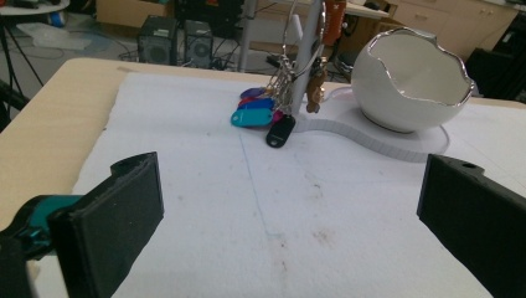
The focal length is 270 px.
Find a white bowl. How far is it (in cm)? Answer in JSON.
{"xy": [411, 83], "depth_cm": 37.5}
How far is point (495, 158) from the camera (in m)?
0.364
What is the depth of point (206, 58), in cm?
159.0
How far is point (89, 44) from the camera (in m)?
1.949
